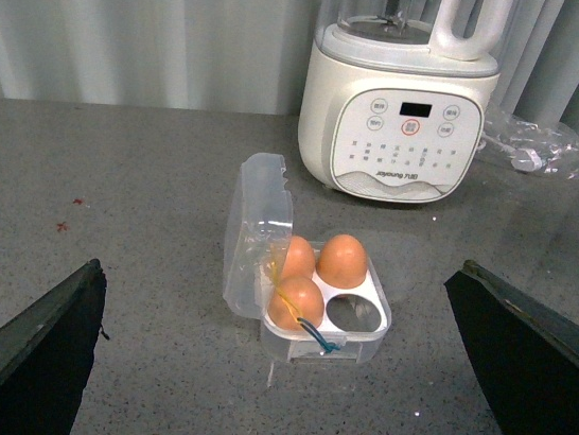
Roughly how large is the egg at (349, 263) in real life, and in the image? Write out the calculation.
True span: about 3.8 cm
Edges: (321, 254), (366, 269)
Span in pixels = sqrt((366 - 321)^2 + (269 - 254)^2) = 47 px
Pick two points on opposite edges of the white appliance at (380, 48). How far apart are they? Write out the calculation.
True span: about 19.2 cm
Edges: (315, 36), (498, 70)
Span in pixels = sqrt((498 - 315)^2 + (70 - 36)^2) = 186 px
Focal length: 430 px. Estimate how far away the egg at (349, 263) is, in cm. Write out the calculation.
Distance = focal length * true span / span in pixels = 430 * 3.8 / 47 = 34.8 cm
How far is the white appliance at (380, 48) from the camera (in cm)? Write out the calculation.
Distance = focal length * true span / span in pixels = 430 * 19.2 / 186 = 44.4 cm
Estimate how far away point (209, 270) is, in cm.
40.4
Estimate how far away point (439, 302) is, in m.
0.39
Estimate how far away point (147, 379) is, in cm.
30.2
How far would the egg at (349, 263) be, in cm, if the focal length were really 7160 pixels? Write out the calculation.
Distance = focal length * true span / span in pixels = 7160 * 3.8 / 47 = 578.9 cm
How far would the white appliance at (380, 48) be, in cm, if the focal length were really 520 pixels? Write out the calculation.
Distance = focal length * true span / span in pixels = 520 * 19.2 / 186 = 53.7 cm
